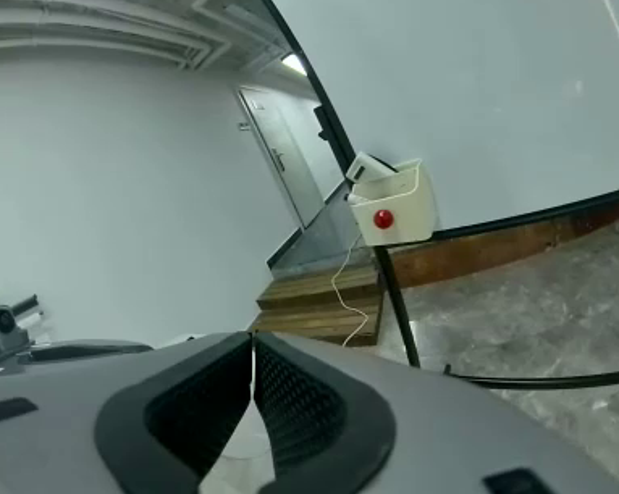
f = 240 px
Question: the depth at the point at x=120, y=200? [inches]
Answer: about 45 in

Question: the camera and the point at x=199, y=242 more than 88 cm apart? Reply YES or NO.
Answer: YES

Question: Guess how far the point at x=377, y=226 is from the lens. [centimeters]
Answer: about 39 cm

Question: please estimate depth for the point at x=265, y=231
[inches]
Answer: about 91 in

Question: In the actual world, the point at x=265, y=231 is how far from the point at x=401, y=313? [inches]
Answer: about 73 in

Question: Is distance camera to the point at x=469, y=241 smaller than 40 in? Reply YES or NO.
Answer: NO

